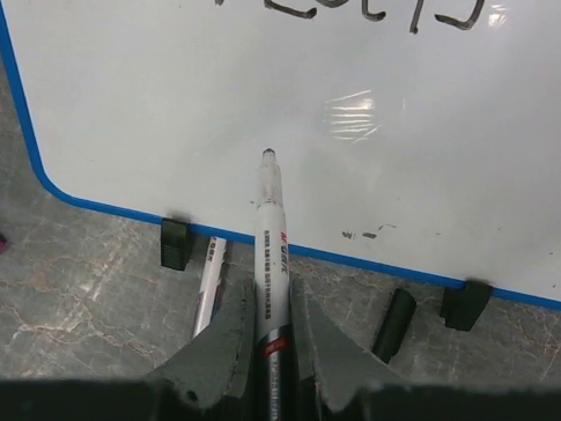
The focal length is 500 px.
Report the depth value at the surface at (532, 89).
17.7 centimetres.
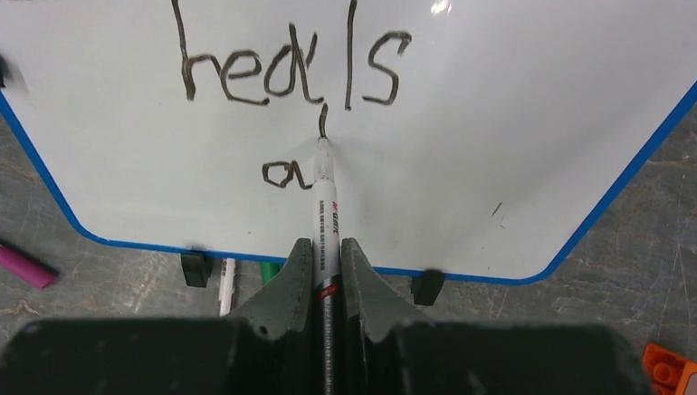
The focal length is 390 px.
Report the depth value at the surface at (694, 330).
29.8 centimetres.
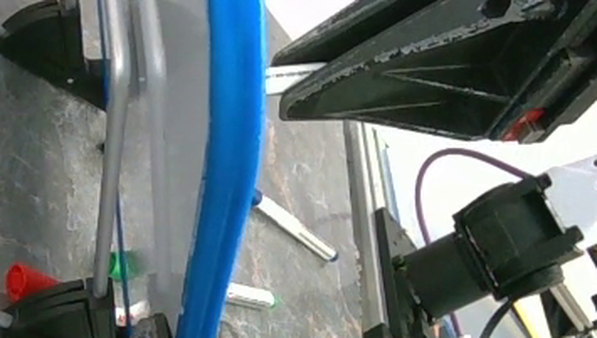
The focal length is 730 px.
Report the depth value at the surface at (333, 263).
55.9 centimetres.
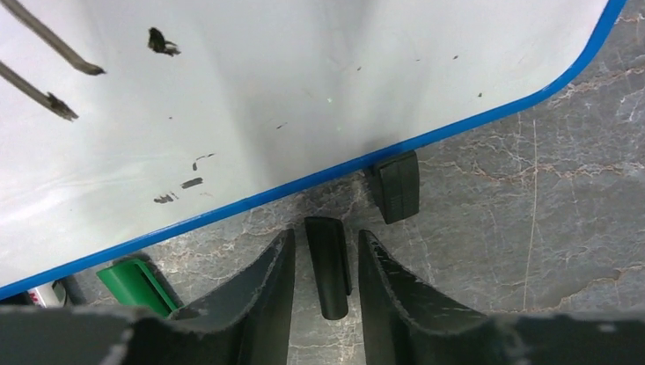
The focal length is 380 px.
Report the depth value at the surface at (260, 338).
7.2 centimetres.
